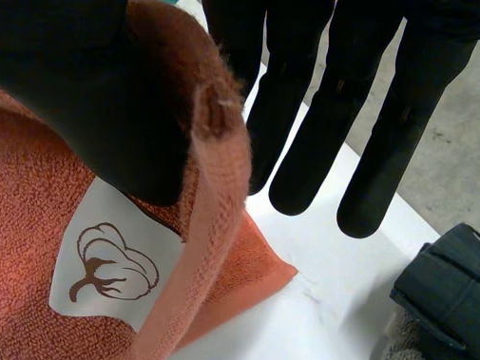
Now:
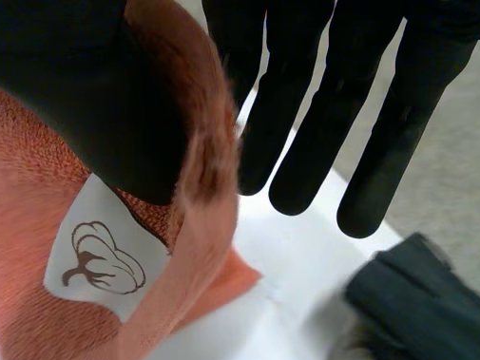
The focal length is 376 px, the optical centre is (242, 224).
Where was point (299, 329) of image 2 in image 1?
[341, 328]
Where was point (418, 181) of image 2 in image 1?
[454, 171]
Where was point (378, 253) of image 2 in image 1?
[429, 245]
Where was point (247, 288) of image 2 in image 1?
[282, 284]
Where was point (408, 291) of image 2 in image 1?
[468, 286]
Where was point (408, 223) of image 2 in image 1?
[445, 216]
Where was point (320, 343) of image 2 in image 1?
[363, 343]
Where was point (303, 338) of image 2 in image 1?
[345, 338]
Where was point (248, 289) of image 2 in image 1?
[283, 285]
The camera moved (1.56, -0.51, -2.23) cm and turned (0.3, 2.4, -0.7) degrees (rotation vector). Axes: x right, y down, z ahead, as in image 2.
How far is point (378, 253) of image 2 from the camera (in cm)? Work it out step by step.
Same point in image 1: (429, 245)
Lens distortion: small
With the camera's turn undone = (429, 245) rotated by (-0.3, -2.4, 0.7) degrees = (410, 249)
Parallax in x = 410 − 378 = 32 px
Pixels from centre = 410 − 242 = 168 px
Depth = (focal length × move right − pixels from centre × move ahead) / parallax = (376 × 1.56 − 168 × (-2.23)) / 32 = (586.56 − (-374.64)) / 32 = 961.2 / 32 = 30.0 cm
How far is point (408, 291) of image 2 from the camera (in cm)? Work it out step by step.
Same point in image 1: (468, 286)
Lens distortion: small
With the camera's turn undone = (468, 286) rotated by (-0.3, -2.4, 0.7) degrees = (447, 289)
Parallax in x = 447 − 408 = 39 px
Pixels from centre = 447 − 242 = 205 px
Depth = (focal length × move right − pixels from centre × move ahead) / parallax = (376 × 1.56 − 205 × (-2.23)) / 39 = (586.56 − (-457.15)) / 39 = 1043.71 / 39 = 26.8 cm
